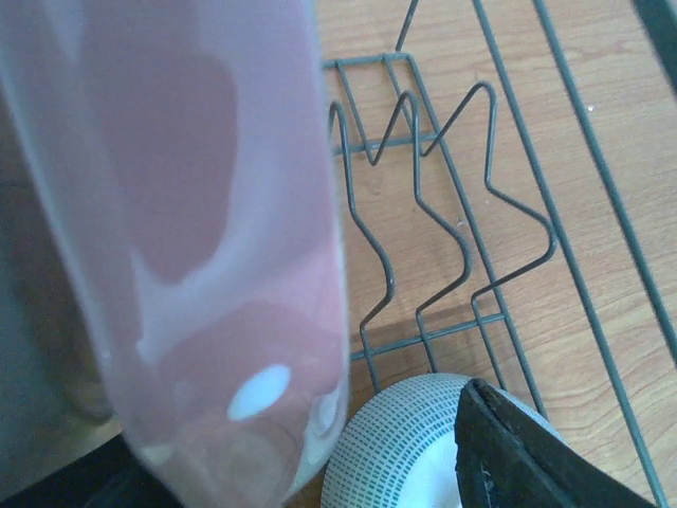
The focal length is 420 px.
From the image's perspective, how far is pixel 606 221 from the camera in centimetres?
25.2

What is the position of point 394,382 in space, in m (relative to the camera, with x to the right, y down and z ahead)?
(0.028, 0.065, 0.206)

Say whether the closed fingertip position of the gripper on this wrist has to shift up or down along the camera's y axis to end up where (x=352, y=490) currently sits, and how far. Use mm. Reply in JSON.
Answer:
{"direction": "down", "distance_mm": 54}

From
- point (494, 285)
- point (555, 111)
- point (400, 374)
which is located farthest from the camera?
point (555, 111)

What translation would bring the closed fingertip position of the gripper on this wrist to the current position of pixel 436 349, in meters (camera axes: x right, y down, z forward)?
(0.049, 0.018, 0.118)

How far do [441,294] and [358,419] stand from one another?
82mm

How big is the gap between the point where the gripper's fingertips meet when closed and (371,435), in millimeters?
76

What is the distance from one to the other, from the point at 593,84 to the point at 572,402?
21.2cm

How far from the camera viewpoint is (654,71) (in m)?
0.29

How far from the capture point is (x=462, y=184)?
9.60 inches

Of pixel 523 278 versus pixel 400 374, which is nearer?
pixel 400 374

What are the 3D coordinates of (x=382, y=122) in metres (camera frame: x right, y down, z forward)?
(0.027, -0.078, 0.248)

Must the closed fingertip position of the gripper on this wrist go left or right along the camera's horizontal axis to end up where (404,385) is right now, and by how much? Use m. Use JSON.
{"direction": "right", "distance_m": 0.027}

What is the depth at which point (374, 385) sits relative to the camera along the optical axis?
204 mm

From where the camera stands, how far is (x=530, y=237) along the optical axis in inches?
9.47

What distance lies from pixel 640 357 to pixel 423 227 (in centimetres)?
14.2

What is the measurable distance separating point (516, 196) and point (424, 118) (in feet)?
0.24

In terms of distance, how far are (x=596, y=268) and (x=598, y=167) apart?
0.223ft

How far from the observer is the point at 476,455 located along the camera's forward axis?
85mm

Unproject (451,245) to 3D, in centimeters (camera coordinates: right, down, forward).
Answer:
(6.3, -0.4, 23.2)

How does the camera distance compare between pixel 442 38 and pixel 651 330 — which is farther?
pixel 442 38

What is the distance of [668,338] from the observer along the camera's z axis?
23.5 centimetres

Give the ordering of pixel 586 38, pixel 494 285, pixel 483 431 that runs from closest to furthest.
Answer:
pixel 483 431 → pixel 494 285 → pixel 586 38

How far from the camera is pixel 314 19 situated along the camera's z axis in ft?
0.83

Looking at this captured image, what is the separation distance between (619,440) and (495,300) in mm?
96

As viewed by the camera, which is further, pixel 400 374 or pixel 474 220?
pixel 474 220

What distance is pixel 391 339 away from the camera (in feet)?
0.69
